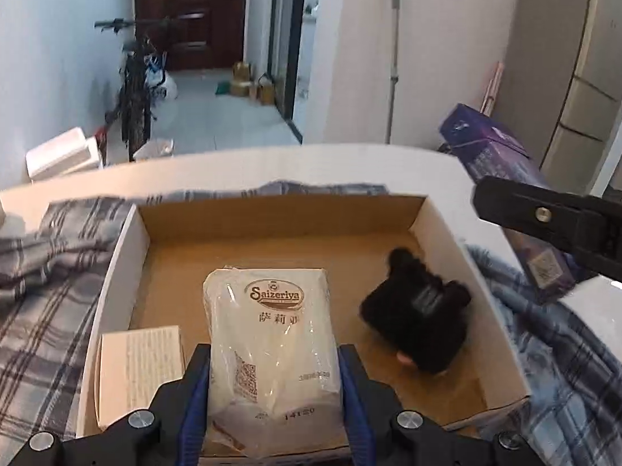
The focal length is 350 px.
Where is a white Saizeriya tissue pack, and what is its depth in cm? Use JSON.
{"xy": [275, 396], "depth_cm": 9.8}
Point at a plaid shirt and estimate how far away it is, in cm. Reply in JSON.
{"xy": [1, 337], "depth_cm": 19.7}
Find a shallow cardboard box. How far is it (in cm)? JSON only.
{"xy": [168, 248], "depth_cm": 26.9}
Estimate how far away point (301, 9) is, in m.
1.853
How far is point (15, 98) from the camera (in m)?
0.903
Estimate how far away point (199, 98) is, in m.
2.792
